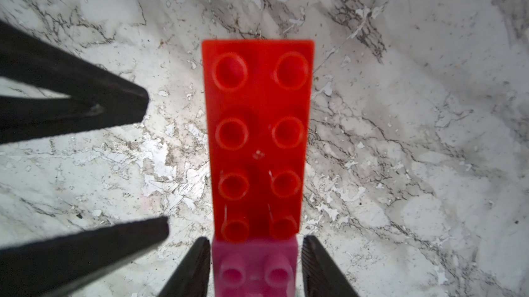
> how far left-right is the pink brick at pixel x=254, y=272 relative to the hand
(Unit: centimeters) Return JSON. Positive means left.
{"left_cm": -0.1}
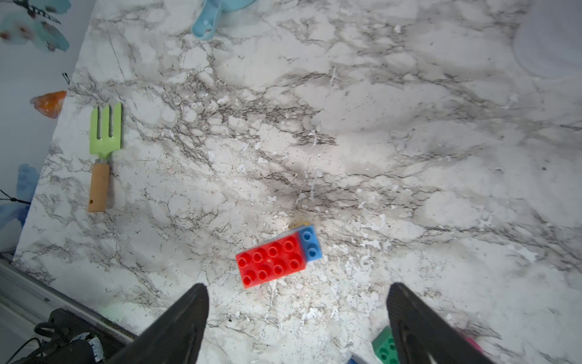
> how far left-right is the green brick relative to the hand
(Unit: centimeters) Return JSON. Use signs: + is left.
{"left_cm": -11.5}
